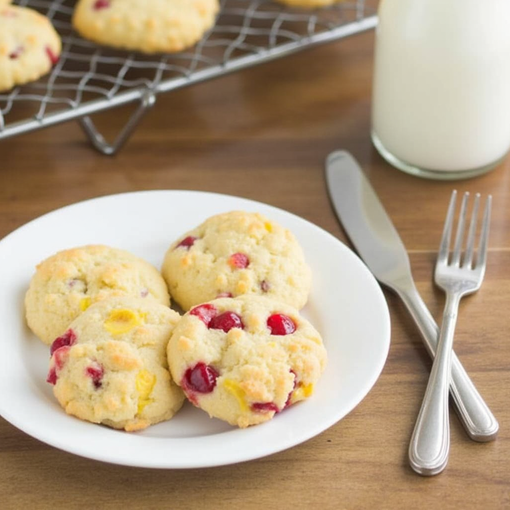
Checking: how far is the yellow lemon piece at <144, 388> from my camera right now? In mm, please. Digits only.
547

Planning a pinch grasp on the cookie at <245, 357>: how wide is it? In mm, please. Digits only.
69

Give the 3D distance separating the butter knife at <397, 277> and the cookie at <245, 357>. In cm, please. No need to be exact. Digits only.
14

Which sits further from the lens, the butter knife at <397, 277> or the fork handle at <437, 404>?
butter knife

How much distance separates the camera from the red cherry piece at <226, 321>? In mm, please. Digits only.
564

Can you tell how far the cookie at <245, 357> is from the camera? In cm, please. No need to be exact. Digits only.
55

